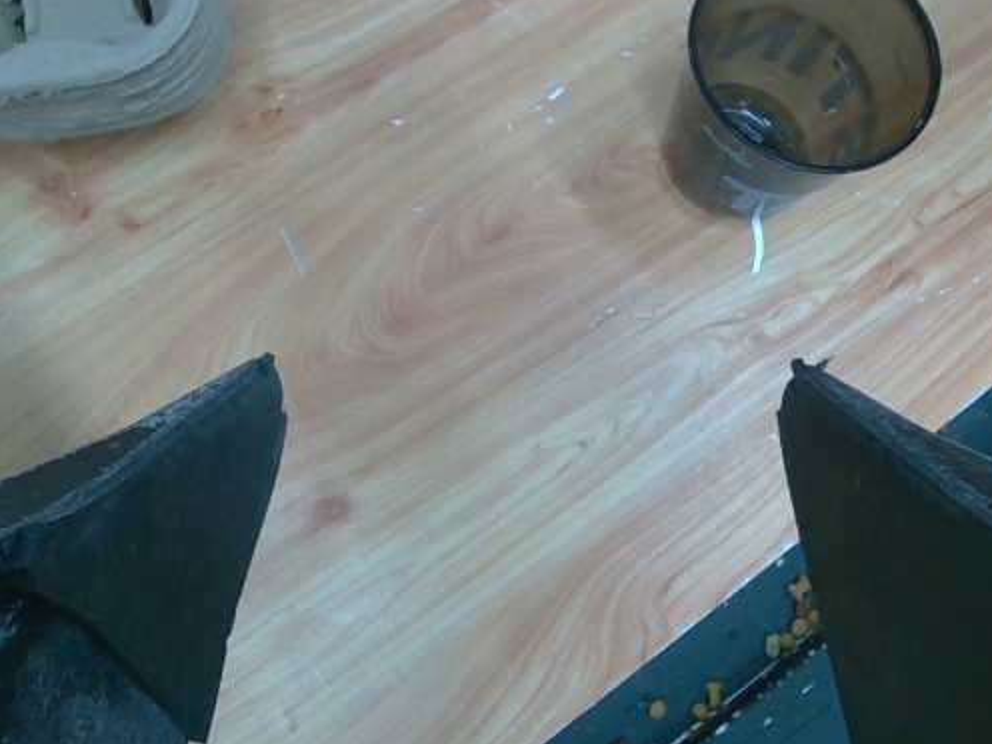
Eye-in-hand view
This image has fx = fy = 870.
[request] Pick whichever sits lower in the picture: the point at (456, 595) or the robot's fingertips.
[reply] the point at (456, 595)
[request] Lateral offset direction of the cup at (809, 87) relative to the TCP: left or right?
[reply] right
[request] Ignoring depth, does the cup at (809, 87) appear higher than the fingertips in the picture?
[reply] yes
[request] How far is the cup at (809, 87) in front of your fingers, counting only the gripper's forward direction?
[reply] about 20.9 cm
